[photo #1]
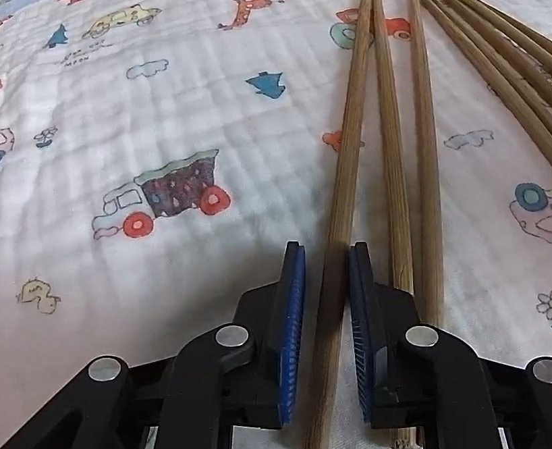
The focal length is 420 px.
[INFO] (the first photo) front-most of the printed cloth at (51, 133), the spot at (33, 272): the spot at (33, 272)
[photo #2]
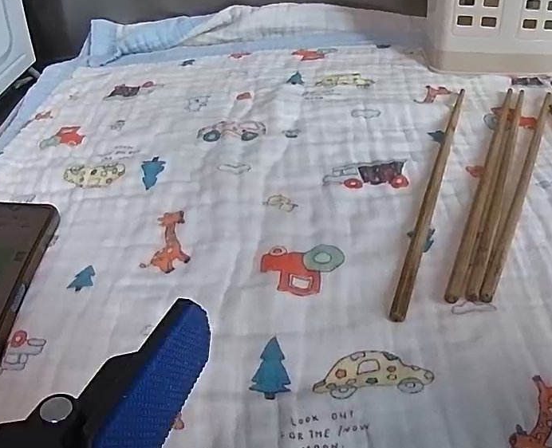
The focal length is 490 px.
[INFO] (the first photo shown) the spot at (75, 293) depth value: 5.2 in
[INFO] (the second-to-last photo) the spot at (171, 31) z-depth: 8.0 in
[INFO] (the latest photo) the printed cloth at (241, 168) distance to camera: 13.0 in
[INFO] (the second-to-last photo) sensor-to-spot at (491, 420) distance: 2.2 in
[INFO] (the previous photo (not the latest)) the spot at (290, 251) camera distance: 4.7 in
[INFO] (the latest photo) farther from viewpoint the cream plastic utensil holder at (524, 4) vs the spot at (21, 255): the cream plastic utensil holder at (524, 4)
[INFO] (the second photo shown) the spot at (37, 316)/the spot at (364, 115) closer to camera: the spot at (37, 316)
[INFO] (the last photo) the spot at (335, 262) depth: 10.2 in
